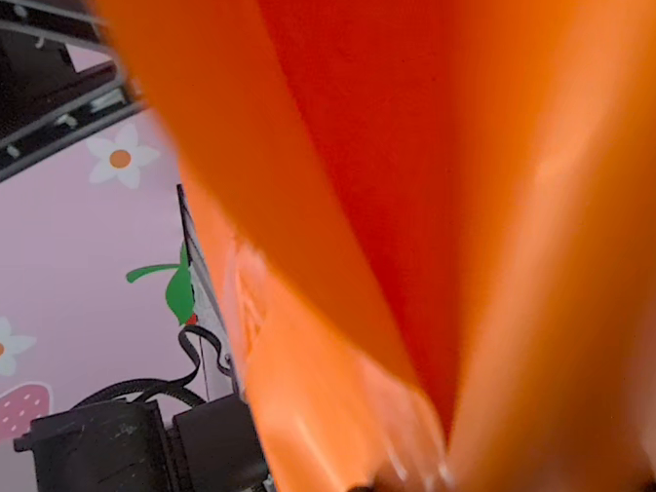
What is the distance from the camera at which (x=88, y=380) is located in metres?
0.84

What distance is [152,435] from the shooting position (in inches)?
19.82

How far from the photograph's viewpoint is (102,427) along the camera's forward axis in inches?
19.70

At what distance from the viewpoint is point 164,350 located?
33.82 inches

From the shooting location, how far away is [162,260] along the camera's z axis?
2.643 ft

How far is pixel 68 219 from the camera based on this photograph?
74.8cm

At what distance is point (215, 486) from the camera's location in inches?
19.82

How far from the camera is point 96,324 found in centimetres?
81.3

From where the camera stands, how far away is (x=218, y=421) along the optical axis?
52.2 centimetres
